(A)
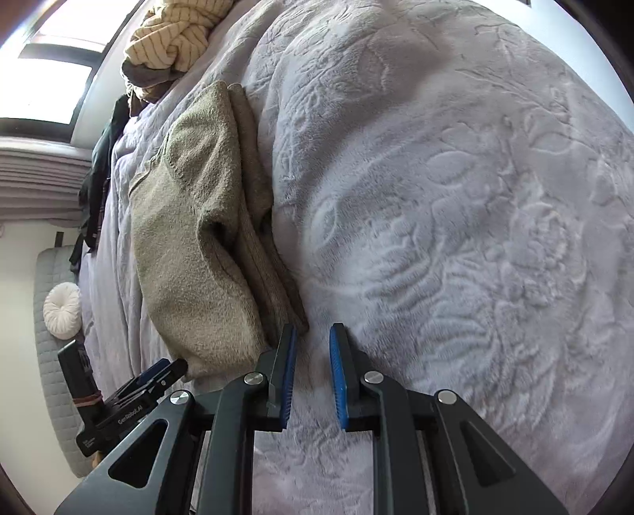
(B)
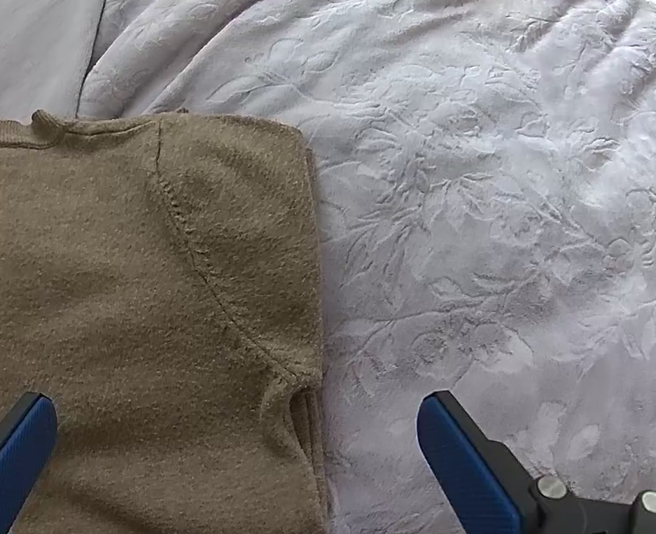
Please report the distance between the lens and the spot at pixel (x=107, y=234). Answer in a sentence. The range from the camera to the spot at pixel (x=107, y=234) is 8.8 inches.
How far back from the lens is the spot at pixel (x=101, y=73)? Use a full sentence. The camera's distance to the spot at pixel (x=101, y=73) comes out to 11.0 inches.
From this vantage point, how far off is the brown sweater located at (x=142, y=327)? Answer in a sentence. The brown sweater located at (x=142, y=327) is at a depth of 8.1 inches.
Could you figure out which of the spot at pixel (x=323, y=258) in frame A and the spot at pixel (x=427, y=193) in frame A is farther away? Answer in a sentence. Between the spot at pixel (x=323, y=258) in frame A and the spot at pixel (x=427, y=193) in frame A, the one lying at greater depth is the spot at pixel (x=323, y=258) in frame A.
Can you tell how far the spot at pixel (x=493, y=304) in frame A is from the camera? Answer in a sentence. From the lens, the spot at pixel (x=493, y=304) in frame A is about 3.2 inches away.
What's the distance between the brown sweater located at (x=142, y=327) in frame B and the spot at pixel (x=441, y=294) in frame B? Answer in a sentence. Measured point to point, the brown sweater located at (x=142, y=327) in frame B and the spot at pixel (x=441, y=294) in frame B are 6.9 inches apart.
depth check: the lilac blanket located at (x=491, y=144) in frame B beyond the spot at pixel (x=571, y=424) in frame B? Yes.
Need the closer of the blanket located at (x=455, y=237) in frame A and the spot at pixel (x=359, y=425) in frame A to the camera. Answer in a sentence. The nearer to the camera, of the blanket located at (x=455, y=237) in frame A and the spot at pixel (x=359, y=425) in frame A, is the spot at pixel (x=359, y=425) in frame A.
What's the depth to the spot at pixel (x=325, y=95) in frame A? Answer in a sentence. The spot at pixel (x=325, y=95) in frame A sits 4.5 inches from the camera.
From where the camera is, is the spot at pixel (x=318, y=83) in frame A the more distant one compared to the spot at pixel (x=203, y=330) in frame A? No.
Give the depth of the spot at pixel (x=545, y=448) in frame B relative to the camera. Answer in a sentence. Measured from the camera, the spot at pixel (x=545, y=448) in frame B is 9.1 inches away.
